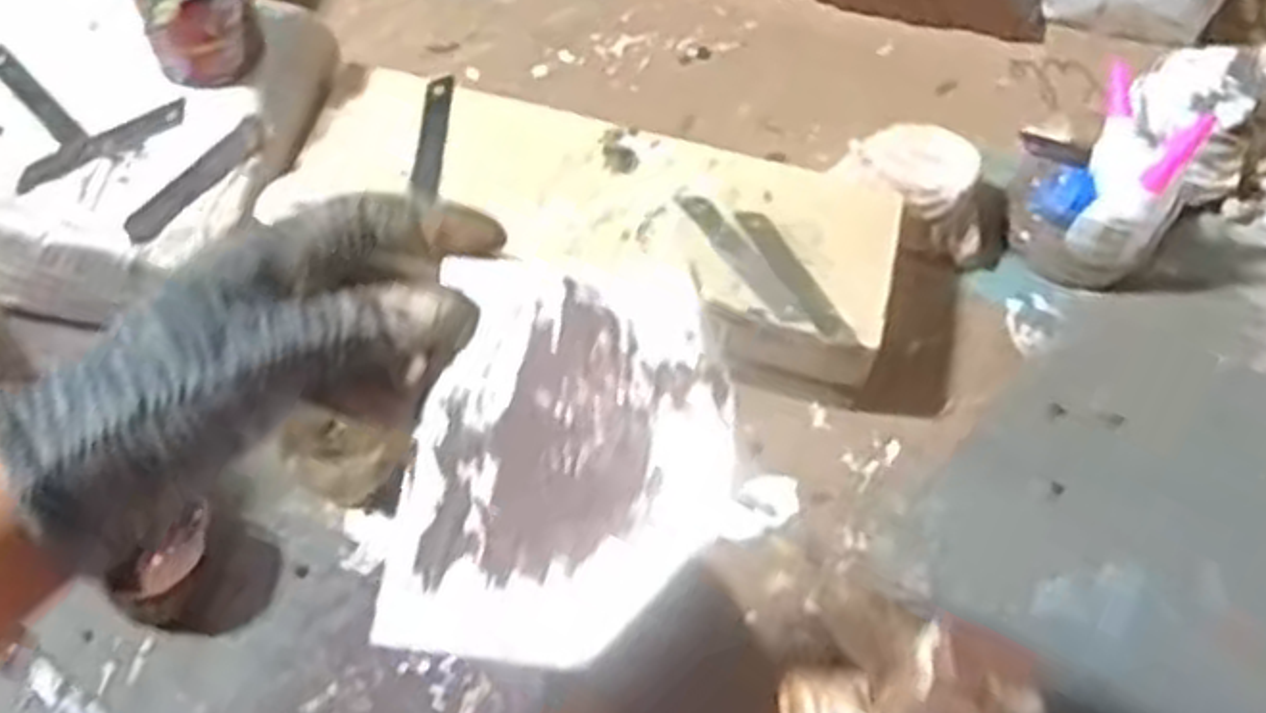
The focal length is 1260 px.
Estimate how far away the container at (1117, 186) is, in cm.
74.4
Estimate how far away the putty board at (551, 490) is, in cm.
37.4
